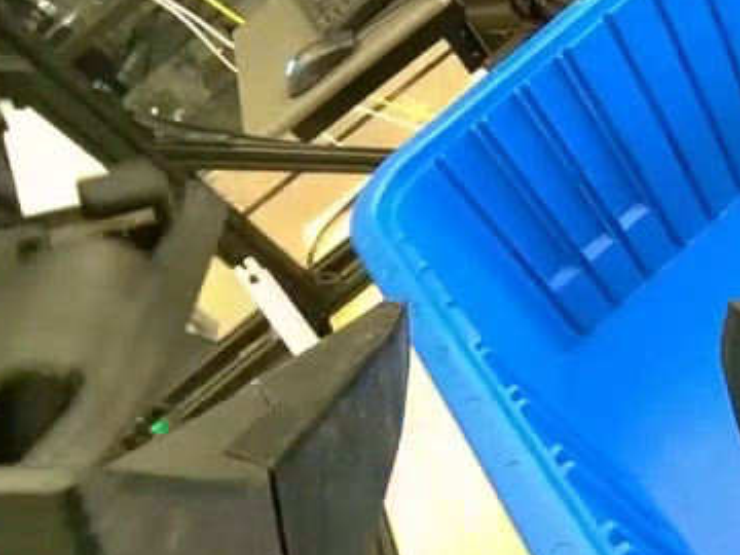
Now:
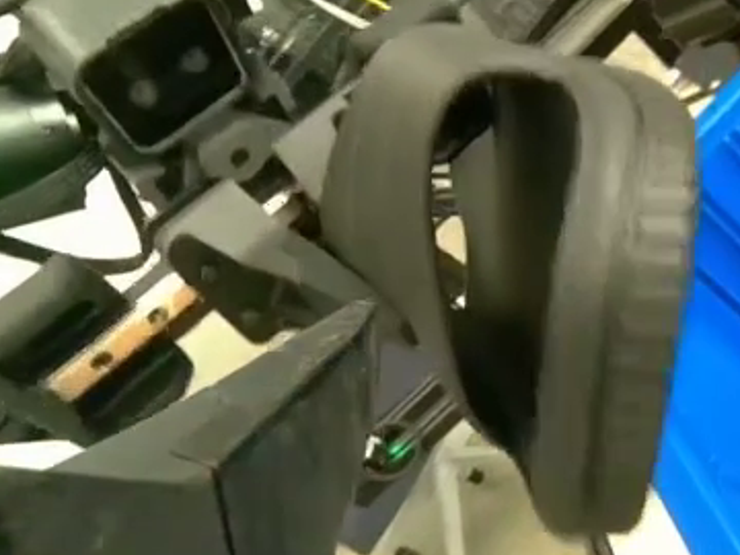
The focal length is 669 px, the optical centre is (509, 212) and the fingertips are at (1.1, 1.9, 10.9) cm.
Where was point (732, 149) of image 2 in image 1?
[523, 105]
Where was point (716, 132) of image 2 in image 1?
[504, 88]
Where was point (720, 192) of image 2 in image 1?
[509, 144]
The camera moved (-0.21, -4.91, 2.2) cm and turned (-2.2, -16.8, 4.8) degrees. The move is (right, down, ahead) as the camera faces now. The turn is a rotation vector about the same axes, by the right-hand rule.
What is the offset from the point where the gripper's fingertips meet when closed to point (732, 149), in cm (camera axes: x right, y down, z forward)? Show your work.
Same point in image 1: (523, 105)
Lens distortion: small
Corrected for the turn = (523, 105) rotated by (2.2, 16.8, -4.8) degrees = (716, 63)
Disparity in y = 63 - 149 = -86 px
Pixels from centre = 63 - 212 = -149 px
Depth = (focal length * move down - pixels from centre * move ahead) / disparity = (669 * (-4.91) - (-149) * 2.2) / (-86) = (-3284.79 - (-327.8)) / (-86) = -2956.99 / (-86) = 34.4 cm
Right of the camera = (x - centre x) * depth / focal length = (732 - 509) * 34.4 / 669 = 11.5 cm
Down from the camera = (y - centre y) * depth / focal length = (149 - 212) * 34.4 / 669 = -3.2 cm
Offset = (right, down, depth) - fingertips = (11.5, -3.2, 34.4) - (1.1, 1.9, 10.9) = (10.4, -5.1, 23.5) cm
Between the fingers? no
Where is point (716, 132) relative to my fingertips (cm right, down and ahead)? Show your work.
Same point in image 1: (504, 88)
Lens distortion: small
Corrected for the turn = (504, 88) rotated by (2.2, 16.8, -4.8) degrees = (694, 48)
Disparity in y = 48 - 132 = -84 px
Pixels from centre = 48 - 212 = -164 px
Depth = (focal length * move down - pixels from centre * move ahead) / disparity = (669 * (-4.91) - (-164) * 2.2) / (-84) = (-3284.79 - (-360.8)) / (-84) = -2923.99 / (-84) = 34.8 cm
Right of the camera = (x - centre x) * depth / focal length = (716 - 509) * 34.8 / 669 = 10.8 cm
Down from the camera = (y - centre y) * depth / focal length = (132 - 212) * 34.8 / 669 = -4.2 cm
Offset = (right, down, depth) - fingertips = (10.8, -4.2, 34.8) - (1.1, 1.9, 10.9) = (9.7, -6.1, 23.9) cm
Between the fingers? no
